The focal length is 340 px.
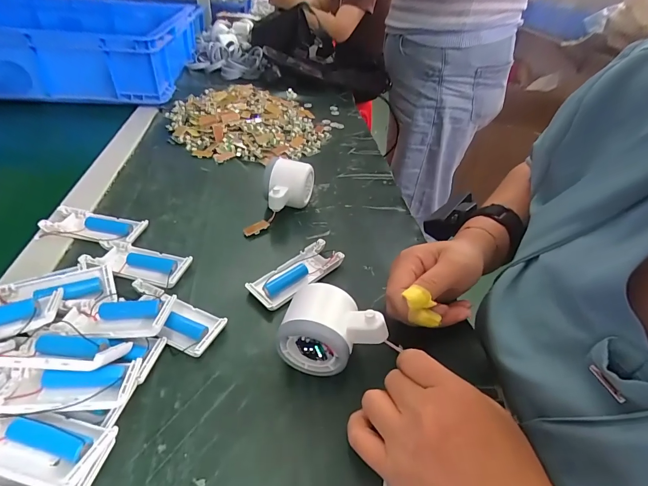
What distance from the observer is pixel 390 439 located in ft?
0.686

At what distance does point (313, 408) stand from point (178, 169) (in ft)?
1.349

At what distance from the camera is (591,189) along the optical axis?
25.6 centimetres

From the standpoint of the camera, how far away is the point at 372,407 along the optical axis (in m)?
0.233

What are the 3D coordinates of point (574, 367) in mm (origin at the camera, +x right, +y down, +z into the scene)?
(172, 85, 235)

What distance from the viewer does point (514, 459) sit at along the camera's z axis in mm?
185

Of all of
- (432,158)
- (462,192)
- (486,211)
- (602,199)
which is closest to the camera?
(602,199)

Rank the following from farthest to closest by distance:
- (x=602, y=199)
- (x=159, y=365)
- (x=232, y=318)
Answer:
(x=232, y=318)
(x=159, y=365)
(x=602, y=199)

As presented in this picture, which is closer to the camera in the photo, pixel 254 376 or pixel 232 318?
pixel 254 376

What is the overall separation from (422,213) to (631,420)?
0.813m

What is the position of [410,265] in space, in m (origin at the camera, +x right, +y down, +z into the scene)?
(0.076, 0.020, 0.301)

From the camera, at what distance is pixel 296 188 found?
43.6 centimetres

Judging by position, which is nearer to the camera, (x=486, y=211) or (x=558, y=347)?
(x=558, y=347)

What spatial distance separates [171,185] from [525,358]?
463 millimetres

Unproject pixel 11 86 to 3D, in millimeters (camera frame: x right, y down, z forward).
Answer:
(-568, -285, 622)

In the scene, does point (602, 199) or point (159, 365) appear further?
point (159, 365)

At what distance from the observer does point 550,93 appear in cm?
182.8

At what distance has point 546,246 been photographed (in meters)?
0.280

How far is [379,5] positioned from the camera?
1323 mm

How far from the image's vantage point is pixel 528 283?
0.286 metres

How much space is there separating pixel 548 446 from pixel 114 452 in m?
0.298

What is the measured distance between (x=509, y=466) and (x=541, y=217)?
0.210m

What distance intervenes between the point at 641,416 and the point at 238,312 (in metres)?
0.296
